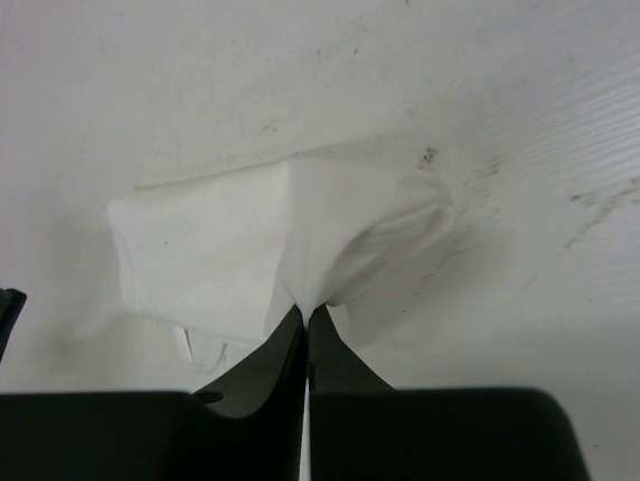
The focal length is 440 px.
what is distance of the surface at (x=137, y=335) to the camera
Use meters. Somewhere near 0.385 m.
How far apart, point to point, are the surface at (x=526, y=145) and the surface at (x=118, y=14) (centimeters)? Estimated: 38.5 cm.
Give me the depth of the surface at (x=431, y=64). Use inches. 8.5 in from the camera.
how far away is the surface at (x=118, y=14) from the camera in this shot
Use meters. Estimated at 0.405 m.
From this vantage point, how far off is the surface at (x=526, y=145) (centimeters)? Roughly 18.8 cm.
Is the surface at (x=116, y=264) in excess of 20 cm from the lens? yes
